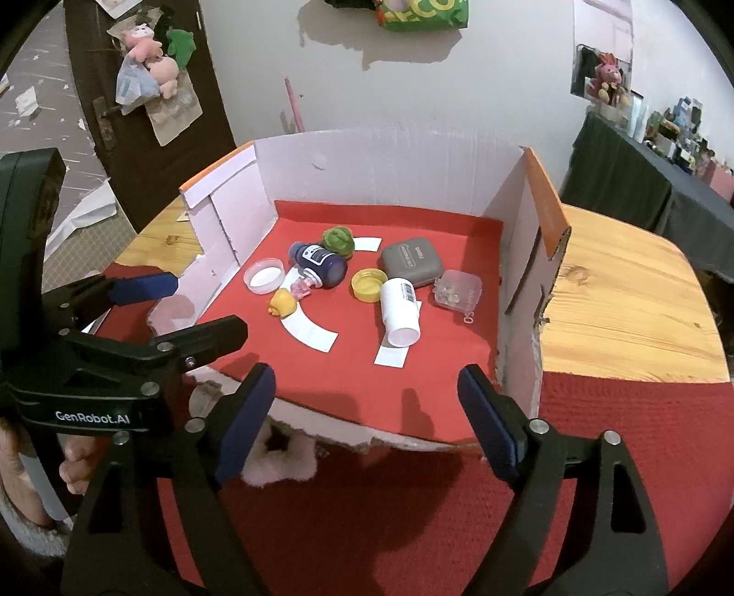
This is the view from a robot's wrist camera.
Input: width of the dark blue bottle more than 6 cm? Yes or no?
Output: no
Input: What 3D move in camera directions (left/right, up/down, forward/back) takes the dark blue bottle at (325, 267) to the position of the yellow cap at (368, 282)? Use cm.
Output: right by 3.5, down by 1.2, forward by 0.8
